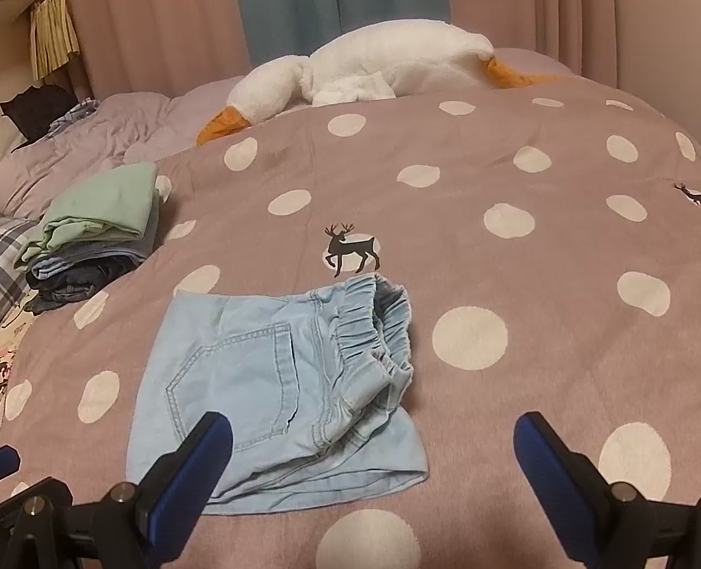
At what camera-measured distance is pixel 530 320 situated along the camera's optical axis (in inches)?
11.87

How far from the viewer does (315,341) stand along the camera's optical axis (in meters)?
0.293

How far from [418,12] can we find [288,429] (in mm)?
1409

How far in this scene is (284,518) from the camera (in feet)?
0.696

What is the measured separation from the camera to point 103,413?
1.008 ft

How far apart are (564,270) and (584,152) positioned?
1.103ft

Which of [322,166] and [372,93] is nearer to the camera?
[322,166]

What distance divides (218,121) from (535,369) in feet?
2.696

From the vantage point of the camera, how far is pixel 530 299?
0.320 m

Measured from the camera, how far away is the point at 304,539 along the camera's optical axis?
0.199 meters

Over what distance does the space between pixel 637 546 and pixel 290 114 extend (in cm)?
73.5

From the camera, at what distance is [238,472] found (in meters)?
0.216

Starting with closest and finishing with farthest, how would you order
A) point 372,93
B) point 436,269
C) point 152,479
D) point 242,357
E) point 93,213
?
point 152,479 → point 242,357 → point 436,269 → point 93,213 → point 372,93

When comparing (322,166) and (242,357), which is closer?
(242,357)

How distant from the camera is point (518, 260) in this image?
0.364 m

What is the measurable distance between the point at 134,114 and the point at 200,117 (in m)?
0.376

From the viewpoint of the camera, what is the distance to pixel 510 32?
1071 mm

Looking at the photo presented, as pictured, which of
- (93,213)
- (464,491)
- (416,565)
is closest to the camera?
(416,565)

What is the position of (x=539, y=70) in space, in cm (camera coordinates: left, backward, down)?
(-54.9, -84.9, -66.6)

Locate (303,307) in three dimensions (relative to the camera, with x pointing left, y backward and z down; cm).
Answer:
(4.1, -31.7, 2.0)

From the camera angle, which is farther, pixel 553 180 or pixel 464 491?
pixel 553 180

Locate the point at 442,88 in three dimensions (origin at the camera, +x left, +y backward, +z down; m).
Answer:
(-0.194, -0.710, -0.443)

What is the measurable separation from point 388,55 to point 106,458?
2.771 feet
